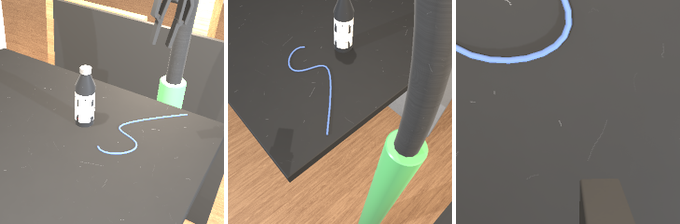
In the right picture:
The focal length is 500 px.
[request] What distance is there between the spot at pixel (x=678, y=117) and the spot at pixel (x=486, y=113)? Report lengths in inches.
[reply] Roughly 5.9 in in a straight line.
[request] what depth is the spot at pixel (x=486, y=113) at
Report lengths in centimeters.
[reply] Somewhere near 40.2 cm.
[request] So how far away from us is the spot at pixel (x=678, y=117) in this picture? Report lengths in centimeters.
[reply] 37.5 cm.
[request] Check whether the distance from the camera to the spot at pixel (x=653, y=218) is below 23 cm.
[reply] Nope
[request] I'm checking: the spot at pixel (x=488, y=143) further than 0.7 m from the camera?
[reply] Nope
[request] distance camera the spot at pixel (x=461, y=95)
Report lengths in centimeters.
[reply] Estimated at 39.9 cm.
